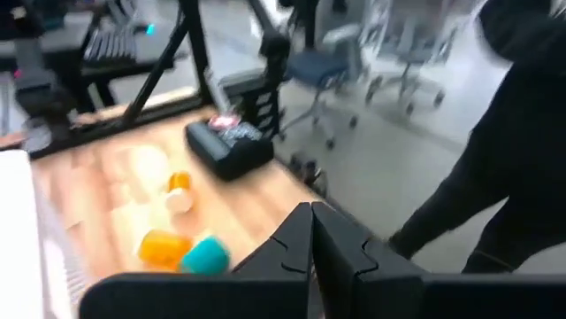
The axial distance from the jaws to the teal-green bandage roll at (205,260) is 209mm.
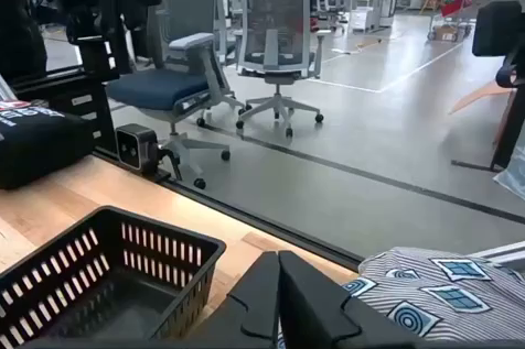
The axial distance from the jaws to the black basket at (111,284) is 140mm.
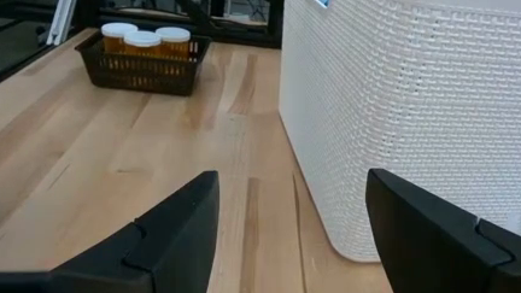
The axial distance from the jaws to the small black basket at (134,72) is 383mm.
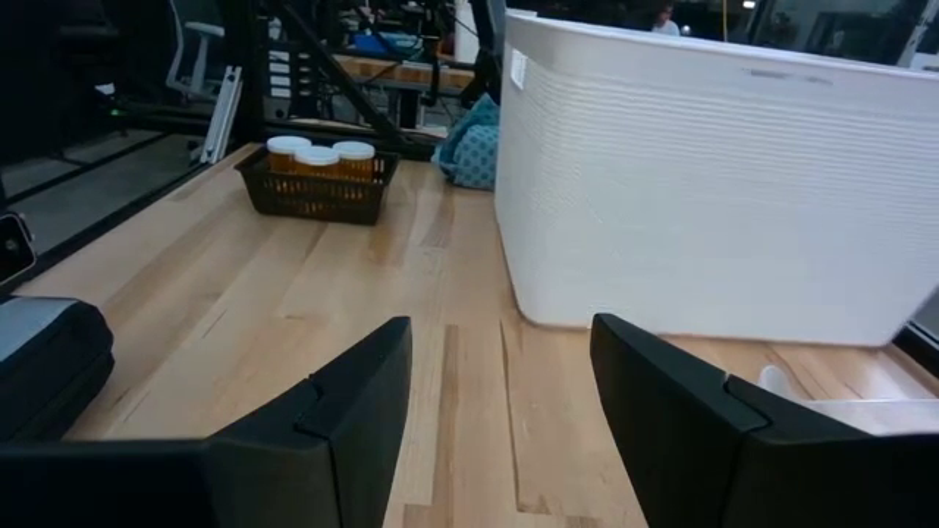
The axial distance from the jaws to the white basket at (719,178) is 222mm.
